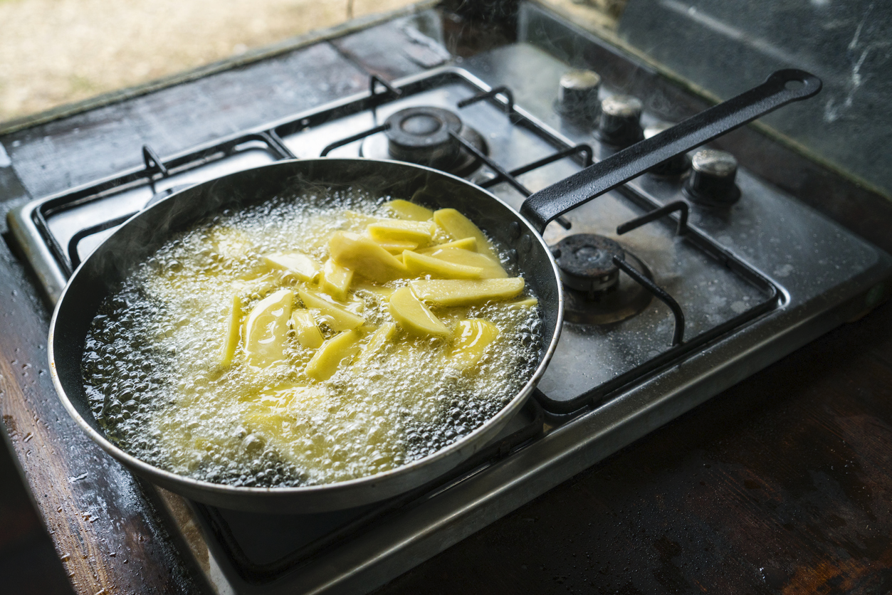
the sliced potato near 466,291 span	2.6 inches
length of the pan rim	9.5 inches
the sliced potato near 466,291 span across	0.6 inches
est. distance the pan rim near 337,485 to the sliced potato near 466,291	6.8 inches
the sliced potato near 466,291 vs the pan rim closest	the pan rim
